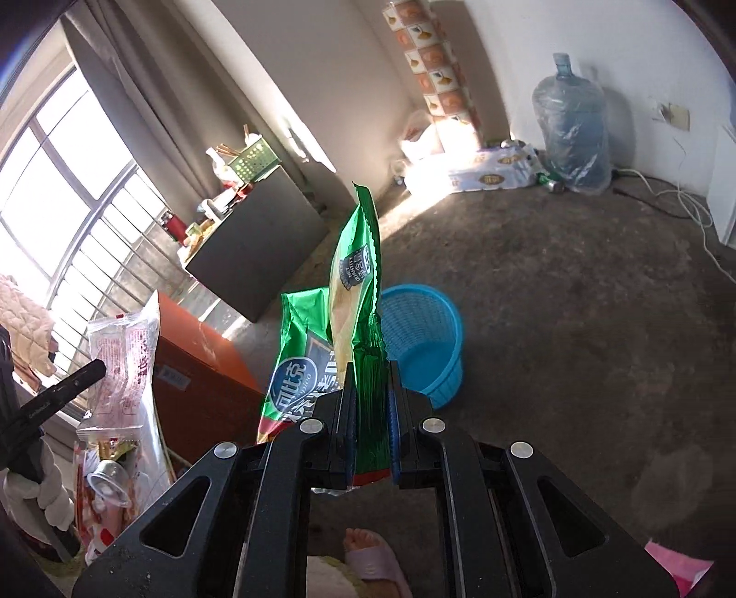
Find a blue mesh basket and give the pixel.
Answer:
(423, 341)

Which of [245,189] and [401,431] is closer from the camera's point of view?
[401,431]

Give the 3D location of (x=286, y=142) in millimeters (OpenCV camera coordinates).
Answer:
(-385, -691, 1029)

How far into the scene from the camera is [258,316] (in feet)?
3.690

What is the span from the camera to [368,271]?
13.0 cm

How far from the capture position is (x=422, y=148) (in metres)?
1.049

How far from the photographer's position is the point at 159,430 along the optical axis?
29.8cm

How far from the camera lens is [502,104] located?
850mm

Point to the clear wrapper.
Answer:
[124,368]

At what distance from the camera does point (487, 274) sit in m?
0.741

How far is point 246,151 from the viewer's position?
0.885m

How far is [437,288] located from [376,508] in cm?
60.5

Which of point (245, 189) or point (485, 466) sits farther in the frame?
point (245, 189)

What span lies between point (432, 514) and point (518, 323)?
486mm

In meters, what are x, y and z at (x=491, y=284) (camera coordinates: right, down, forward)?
(0.314, -0.050, 0.716)

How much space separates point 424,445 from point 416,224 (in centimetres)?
98.6

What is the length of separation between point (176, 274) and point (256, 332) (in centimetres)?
141.5

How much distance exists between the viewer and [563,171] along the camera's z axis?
721 mm

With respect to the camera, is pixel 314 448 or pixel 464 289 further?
pixel 464 289
